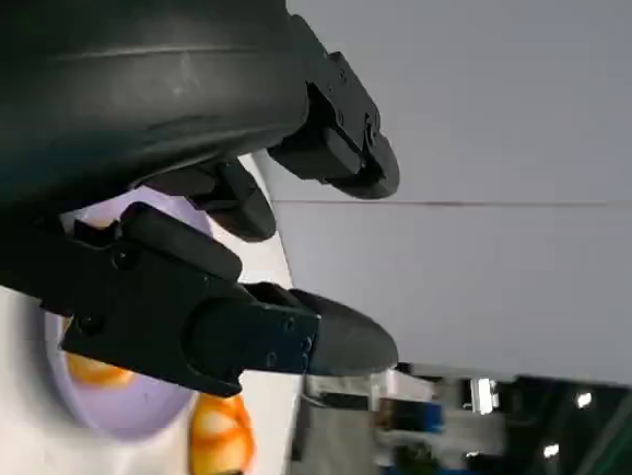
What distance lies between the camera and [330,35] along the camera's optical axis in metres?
0.385

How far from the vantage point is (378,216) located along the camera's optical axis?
52.4cm

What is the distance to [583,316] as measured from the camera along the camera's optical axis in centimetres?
56.0

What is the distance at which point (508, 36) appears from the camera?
346mm

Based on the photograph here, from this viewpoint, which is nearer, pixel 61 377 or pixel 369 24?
pixel 61 377

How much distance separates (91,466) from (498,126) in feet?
1.389

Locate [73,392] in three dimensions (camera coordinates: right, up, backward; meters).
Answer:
(-0.128, -0.082, -0.226)

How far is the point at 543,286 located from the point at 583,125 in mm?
232

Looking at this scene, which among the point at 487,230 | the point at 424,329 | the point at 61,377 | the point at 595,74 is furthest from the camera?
the point at 424,329

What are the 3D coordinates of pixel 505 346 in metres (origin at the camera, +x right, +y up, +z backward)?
(0.285, -0.164, -0.644)

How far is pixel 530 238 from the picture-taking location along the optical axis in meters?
0.487

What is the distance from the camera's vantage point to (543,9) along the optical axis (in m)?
0.326

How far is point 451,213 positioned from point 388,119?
13.9 cm

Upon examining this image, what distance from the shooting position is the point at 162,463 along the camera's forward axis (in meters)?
0.341

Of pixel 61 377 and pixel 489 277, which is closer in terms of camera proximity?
pixel 61 377

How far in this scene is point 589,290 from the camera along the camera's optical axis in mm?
523

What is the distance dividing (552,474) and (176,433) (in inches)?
131.79

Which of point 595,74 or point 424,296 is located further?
point 424,296

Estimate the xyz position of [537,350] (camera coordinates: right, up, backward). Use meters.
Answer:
(0.328, -0.169, -0.635)

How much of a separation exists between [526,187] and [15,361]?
0.449 m

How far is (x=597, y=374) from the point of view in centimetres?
64.1

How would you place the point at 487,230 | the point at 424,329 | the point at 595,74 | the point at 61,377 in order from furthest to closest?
the point at 424,329 → the point at 487,230 → the point at 595,74 → the point at 61,377

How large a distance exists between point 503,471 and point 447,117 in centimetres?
324.2
